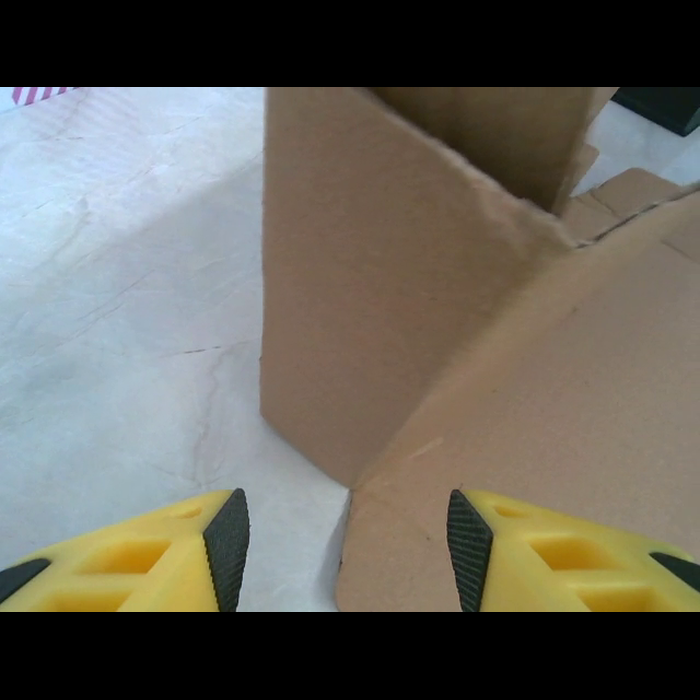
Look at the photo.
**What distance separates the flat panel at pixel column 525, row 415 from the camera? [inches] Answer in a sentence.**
The flat panel at pixel column 525, row 415 appears at a camera distance of 8.5 in.

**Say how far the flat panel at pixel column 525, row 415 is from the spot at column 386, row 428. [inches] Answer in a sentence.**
As the crow flies, the flat panel at pixel column 525, row 415 to the spot at column 386, row 428 is 4.5 in.

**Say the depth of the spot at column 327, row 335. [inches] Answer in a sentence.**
The camera is separated from the spot at column 327, row 335 by 4.7 in.

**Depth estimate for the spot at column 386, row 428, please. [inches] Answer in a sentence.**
The camera sees the spot at column 386, row 428 at a depth of 5.2 in.

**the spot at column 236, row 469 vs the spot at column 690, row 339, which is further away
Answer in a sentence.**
Measured from the camera, the farther of the spot at column 236, row 469 and the spot at column 690, row 339 is the spot at column 690, row 339.

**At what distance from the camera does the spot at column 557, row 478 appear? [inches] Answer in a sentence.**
Relative to the camera, the spot at column 557, row 478 sits at a depth of 7.8 in.

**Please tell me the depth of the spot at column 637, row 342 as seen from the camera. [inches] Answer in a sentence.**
Along the camera's viewing axis, the spot at column 637, row 342 is 9.7 in out.

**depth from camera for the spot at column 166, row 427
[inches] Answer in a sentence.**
The spot at column 166, row 427 is at a depth of 7.7 in.

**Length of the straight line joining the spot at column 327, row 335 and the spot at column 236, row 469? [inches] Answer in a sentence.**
The distance separating the spot at column 327, row 335 and the spot at column 236, row 469 is roughly 3.9 in.

